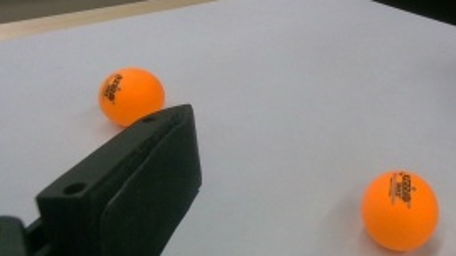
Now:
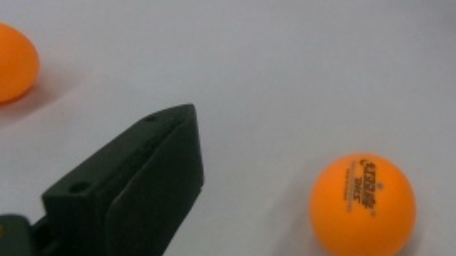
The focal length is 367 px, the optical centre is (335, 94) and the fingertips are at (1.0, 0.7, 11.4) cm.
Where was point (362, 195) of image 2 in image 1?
[402, 193]
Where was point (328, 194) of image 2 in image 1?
[377, 193]
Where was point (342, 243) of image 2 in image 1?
[386, 228]
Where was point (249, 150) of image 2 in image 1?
[310, 172]
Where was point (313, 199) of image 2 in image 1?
[365, 198]
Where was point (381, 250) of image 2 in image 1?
[413, 234]
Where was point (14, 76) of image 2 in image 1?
[147, 105]
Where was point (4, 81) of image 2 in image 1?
[142, 108]
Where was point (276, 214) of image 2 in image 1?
[331, 218]
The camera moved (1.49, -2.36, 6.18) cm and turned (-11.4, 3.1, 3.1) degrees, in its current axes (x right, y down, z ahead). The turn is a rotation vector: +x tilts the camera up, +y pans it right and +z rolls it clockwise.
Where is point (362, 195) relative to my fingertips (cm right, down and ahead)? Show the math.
In image 1: (402, 193)
Lens distortion: small
Without the rotation = (402, 193) rotated by (11.4, -3.1, -3.1) degrees = (383, 114)
Shift in y = 114 - 195 = -81 px
Pixels from centre = 114 - 94 = 20 px
Depth = (focal length * move down - pixels from centre * move ahead) / shift = (367 * (-2.36) - 20 * 6.18) / (-81) = (-866.12 - 123.6) / (-81) = -989.72 / (-81) = 12.2 cm
Right of the camera = (x - centre x) * depth / focal length = (362 - 335) * 12.2 / 367 = 0.9 cm
Down from the camera = (y - centre y) * depth / focal length = (195 - 94) * 12.2 / 367 = 3.4 cm
From the fingertips = (right, down, depth) - fingertips = (0.9, 3.4, 12.2) - (1.0, 0.7, 11.4) = (-0.1, 2.7, 0.8) cm
Between the fingers? no
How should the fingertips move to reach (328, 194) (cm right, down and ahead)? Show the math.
In image 1: (377, 193)
Lens distortion: small
Without the rotation = (377, 193) rotated by (11.4, -3.1, -3.1) degrees = (359, 116)
Shift in y = 116 - 194 = -78 px
Pixels from centre = 116 - 94 = 22 px
Depth = (focal length * move down - pixels from centre * move ahead) / shift = (367 * (-2.36) - 22 * 6.18) / (-78) = (-866.12 - 135.96) / (-78) = -1002.08 / (-78) = 12.8 cm
Right of the camera = (x - centre x) * depth / focal length = (328 - 335) * 12.8 / 367 = -0.2 cm
Down from the camera = (y - centre y) * depth / focal length = (194 - 94) * 12.8 / 367 = 3.5 cm
From the fingertips = (right, down, depth) - fingertips = (-0.2, 3.5, 12.8) - (1.0, 0.7, 11.4) = (-1.2, 2.8, 1.4) cm
Between the fingers? no
